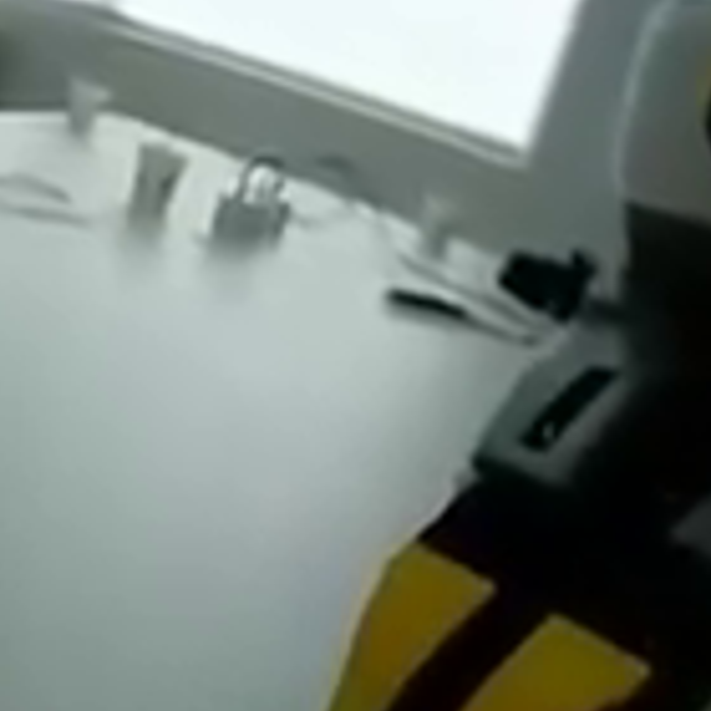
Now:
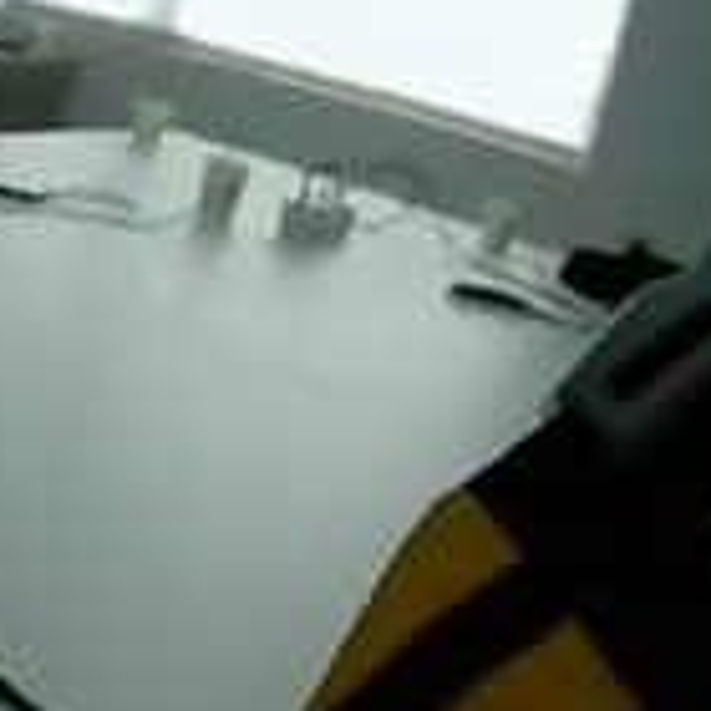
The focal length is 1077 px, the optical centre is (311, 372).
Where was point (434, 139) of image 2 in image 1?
[374, 132]
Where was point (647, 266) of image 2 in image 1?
[581, 280]
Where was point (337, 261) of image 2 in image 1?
[272, 261]
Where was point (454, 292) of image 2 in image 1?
[390, 297]
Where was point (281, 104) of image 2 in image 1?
[221, 89]
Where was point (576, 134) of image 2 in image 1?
[519, 131]
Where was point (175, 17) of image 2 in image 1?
out of view
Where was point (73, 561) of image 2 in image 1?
out of view
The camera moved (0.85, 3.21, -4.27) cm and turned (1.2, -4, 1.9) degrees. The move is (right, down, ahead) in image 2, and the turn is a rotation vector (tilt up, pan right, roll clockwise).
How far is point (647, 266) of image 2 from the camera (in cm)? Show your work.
Same point in image 1: (581, 280)
Lens distortion: too large to triangulate
Estimated depth ~ 175.9 cm
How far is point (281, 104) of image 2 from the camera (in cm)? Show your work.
Same point in image 1: (221, 89)
Lens distortion: too large to triangulate
Estimated depth ~ 263.0 cm
